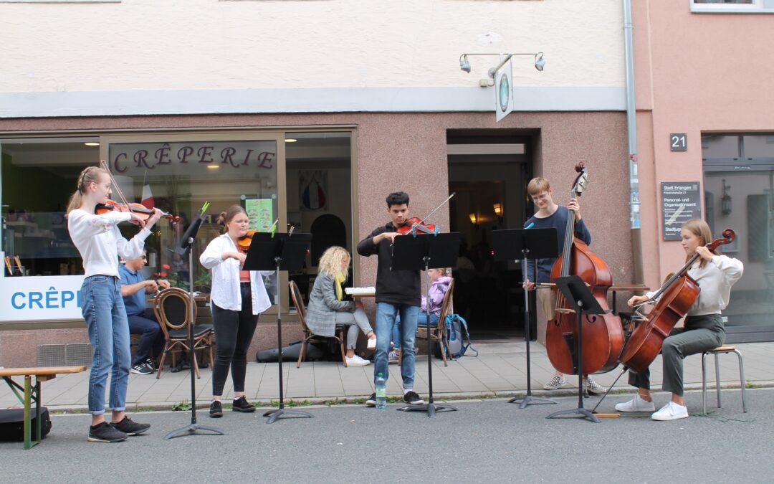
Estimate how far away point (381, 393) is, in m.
6.406
